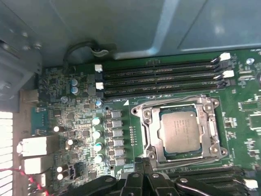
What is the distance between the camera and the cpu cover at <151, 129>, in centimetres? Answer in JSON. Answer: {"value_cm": 17.8}
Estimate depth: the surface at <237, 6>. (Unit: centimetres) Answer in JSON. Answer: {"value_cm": 12.2}
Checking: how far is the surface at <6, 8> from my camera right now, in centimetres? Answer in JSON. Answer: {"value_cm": 10.3}
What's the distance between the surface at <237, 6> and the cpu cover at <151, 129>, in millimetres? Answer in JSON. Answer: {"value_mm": 132}
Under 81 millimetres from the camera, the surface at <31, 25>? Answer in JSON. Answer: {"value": false}
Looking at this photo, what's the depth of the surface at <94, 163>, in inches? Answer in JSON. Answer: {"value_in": 7.1}
